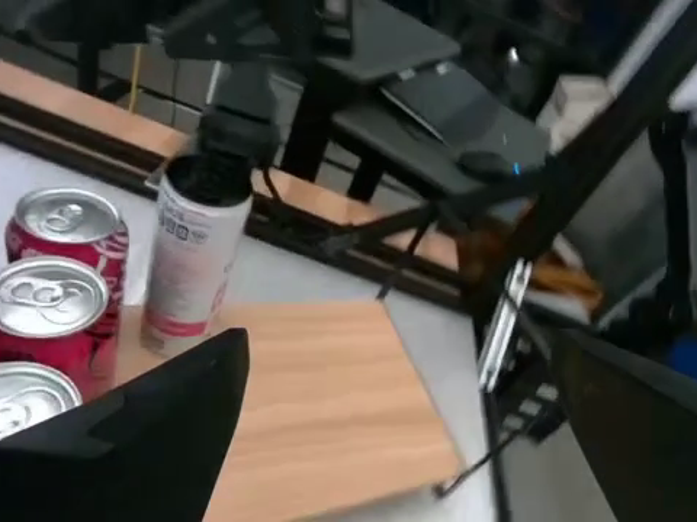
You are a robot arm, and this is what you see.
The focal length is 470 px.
[request] For alignment with the white can at (195, 248), what lateral step should the arm take? In cm, please. A rough figure will do. Reply in plain English.
[reply] 11 centimetres to the left to line up with the white can at (195, 248).
[request] remaining gripper advance to the white can at (195, 248)? In cm, please. A rough figure will do. Tell me briefly.
[reply] Roughly 19 centimetres ahead of the tips.
